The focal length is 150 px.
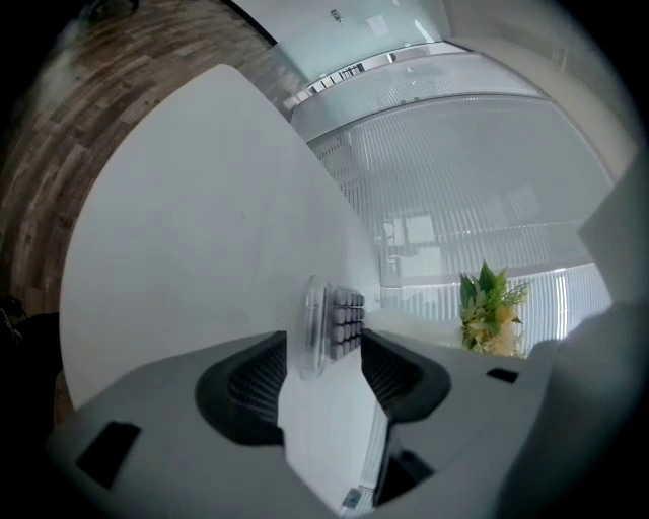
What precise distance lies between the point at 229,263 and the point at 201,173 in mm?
67

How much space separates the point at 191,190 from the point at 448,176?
77.3 cm

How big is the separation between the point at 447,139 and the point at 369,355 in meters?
0.919

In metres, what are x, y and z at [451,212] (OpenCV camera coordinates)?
(0.472, -0.176, 0.463)

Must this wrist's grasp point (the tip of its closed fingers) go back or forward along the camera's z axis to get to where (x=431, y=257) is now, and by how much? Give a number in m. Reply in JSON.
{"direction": "forward", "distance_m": 0.373}

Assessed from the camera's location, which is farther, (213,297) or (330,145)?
(330,145)

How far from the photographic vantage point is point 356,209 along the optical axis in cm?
67.7

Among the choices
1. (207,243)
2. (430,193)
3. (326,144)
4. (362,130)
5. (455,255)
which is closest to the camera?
(207,243)

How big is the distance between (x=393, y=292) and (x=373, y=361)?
1.679 ft

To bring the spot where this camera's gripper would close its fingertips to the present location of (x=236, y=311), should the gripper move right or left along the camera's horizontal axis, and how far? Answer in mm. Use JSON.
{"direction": "left", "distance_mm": 73}

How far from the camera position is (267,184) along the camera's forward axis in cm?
13.3

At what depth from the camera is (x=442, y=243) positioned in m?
0.469

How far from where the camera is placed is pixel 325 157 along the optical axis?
0.845 metres

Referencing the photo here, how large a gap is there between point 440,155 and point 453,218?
314 mm

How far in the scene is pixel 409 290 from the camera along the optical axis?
1.658 ft

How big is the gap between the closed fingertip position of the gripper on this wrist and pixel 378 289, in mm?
459

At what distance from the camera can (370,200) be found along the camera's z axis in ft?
2.128

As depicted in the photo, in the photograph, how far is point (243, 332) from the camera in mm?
101

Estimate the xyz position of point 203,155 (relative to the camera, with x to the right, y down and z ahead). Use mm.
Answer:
(-87, -74, 79)

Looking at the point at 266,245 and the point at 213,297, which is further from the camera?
the point at 266,245

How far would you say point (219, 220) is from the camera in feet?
0.308

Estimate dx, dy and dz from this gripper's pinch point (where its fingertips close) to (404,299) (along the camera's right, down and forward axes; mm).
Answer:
(277, 92, 398)

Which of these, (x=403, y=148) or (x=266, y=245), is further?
(x=403, y=148)

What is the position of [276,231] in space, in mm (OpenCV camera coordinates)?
(-47, -26, 140)

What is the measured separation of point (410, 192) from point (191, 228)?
2.303 ft

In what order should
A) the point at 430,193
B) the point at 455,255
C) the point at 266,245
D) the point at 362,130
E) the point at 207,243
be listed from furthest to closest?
the point at 362,130
the point at 430,193
the point at 455,255
the point at 266,245
the point at 207,243

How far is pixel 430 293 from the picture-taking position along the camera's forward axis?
1.531ft
